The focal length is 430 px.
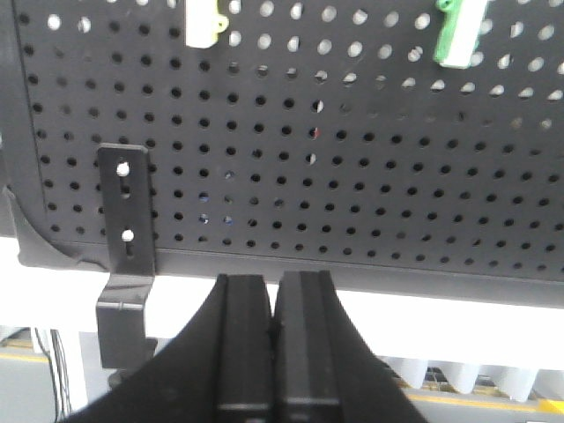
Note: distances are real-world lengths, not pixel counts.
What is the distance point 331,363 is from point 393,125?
0.635 feet

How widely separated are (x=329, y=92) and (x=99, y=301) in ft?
0.606

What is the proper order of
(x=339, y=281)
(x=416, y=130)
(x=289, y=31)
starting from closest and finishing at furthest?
(x=289, y=31) → (x=416, y=130) → (x=339, y=281)

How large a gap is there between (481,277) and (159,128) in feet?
0.744

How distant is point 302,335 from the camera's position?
0.084 m

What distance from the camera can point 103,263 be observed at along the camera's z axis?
0.292 meters

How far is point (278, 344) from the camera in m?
0.085

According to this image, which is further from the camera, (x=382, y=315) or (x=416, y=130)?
(x=382, y=315)

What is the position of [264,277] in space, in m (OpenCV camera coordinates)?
(-0.006, 0.058, 0.296)

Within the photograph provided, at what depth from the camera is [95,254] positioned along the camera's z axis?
28.9 cm

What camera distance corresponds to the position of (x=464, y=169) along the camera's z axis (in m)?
0.258

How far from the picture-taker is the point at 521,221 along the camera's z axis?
0.894 feet

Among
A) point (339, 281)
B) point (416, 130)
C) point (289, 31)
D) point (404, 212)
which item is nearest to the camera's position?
point (289, 31)

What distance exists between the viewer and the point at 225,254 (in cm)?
28.9

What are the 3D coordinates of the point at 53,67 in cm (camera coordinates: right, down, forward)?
(-11.9, -6.8, 23.7)

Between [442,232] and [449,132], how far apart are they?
0.066 metres

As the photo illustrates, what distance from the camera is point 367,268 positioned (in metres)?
0.291

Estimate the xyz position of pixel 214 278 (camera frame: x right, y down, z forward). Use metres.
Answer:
(-0.040, 0.059, 0.296)

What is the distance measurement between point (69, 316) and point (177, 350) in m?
0.238

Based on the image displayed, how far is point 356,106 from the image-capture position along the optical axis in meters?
0.243

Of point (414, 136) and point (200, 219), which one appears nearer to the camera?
point (414, 136)

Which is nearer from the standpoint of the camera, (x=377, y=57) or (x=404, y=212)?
(x=377, y=57)

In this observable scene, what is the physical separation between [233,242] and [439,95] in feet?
0.495
